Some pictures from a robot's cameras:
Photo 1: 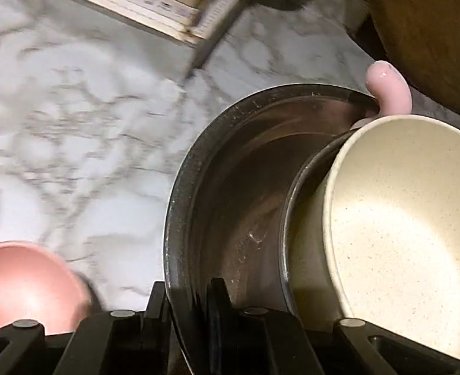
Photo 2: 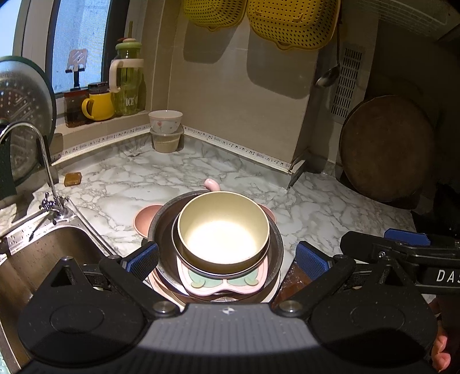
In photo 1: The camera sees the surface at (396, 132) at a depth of 16.3 centimetres.
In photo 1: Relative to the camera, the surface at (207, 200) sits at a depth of 16.0 centimetres.
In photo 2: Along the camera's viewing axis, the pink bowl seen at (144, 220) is 33.5 centimetres out.
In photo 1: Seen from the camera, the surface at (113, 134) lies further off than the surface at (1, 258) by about 13.9 centimetres.
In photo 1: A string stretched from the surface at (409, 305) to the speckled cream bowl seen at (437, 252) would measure 2.9 centimetres.
